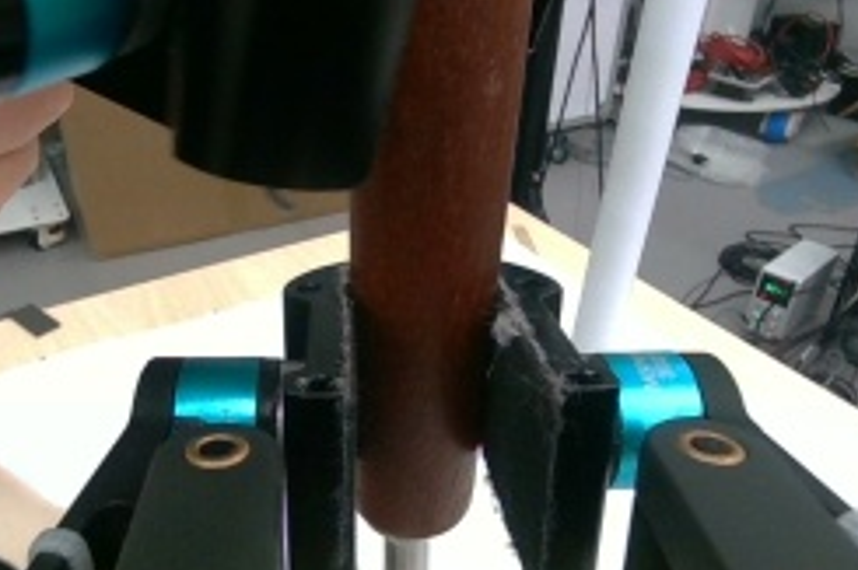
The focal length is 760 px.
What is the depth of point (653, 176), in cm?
27.4
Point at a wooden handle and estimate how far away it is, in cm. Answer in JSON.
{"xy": [432, 197], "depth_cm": 8.3}
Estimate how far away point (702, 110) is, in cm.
255.4
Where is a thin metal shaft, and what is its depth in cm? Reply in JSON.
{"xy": [404, 554], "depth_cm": 11.7}
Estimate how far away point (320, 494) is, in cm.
7.8
